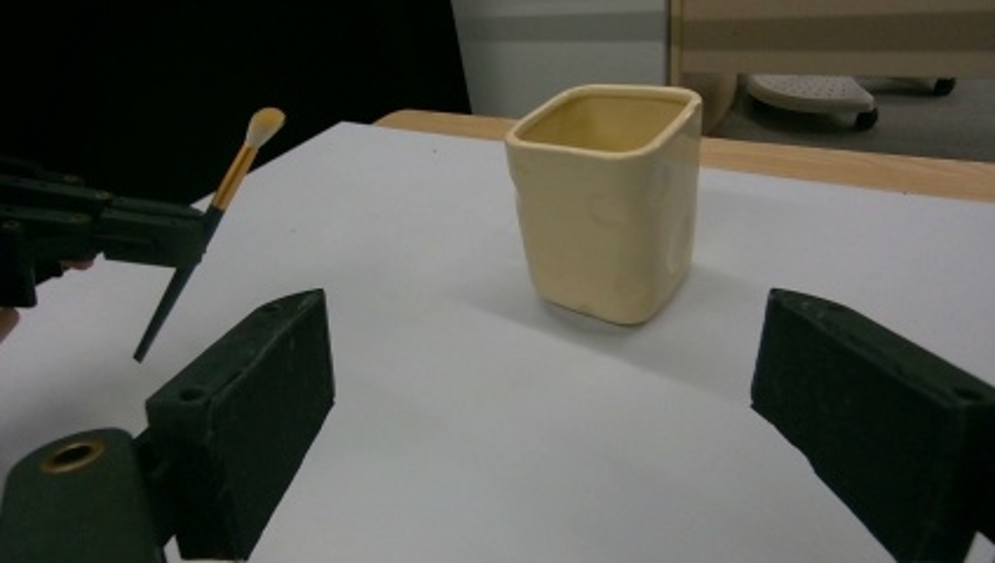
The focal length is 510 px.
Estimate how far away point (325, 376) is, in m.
0.090
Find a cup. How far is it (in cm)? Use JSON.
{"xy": [608, 200], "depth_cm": 23.2}
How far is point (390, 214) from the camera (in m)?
0.449
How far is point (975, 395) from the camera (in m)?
0.062
